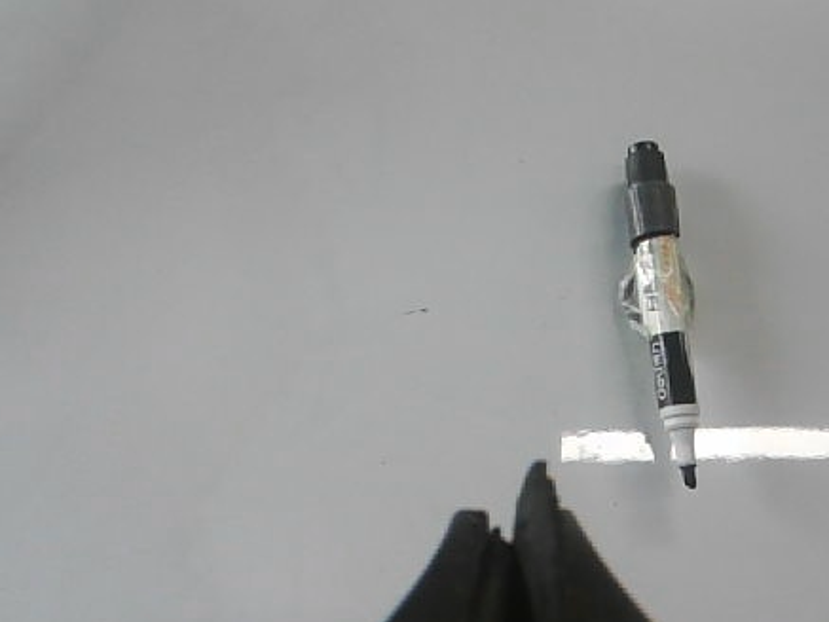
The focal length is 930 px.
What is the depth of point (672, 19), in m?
0.40
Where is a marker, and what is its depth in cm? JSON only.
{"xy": [657, 287], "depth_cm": 35.6}
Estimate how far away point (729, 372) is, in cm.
37.6
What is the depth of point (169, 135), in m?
0.39
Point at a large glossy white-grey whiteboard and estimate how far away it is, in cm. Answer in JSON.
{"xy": [270, 245], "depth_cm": 38.2}
